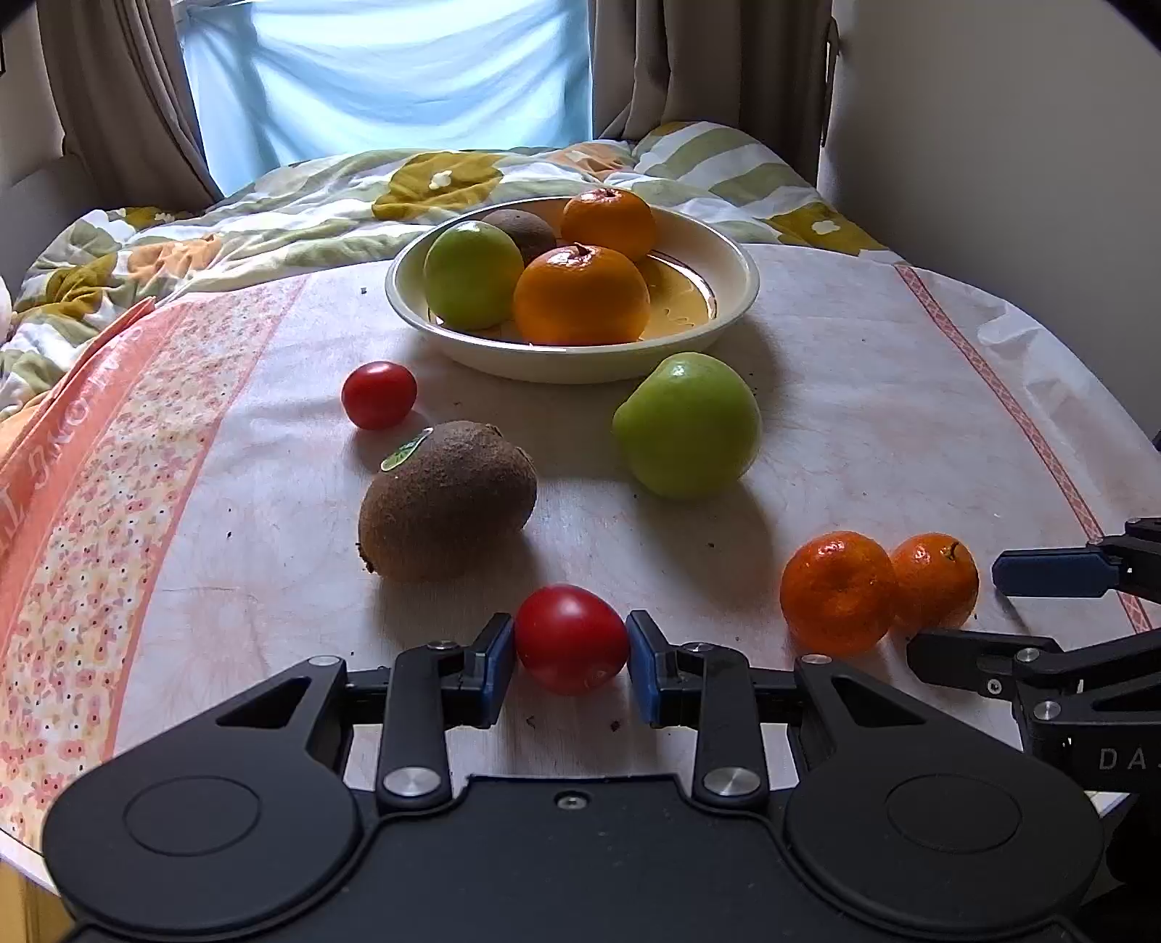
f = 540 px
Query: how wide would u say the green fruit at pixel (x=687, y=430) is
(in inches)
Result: About 2 in.
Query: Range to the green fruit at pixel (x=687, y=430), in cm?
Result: About 18 cm.
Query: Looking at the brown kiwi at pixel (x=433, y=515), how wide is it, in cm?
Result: About 4 cm.
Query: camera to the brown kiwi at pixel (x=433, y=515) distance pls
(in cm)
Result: About 16 cm.
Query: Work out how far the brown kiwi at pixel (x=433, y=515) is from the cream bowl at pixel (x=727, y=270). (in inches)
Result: About 9 in.
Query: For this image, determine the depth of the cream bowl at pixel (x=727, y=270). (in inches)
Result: About 11 in.
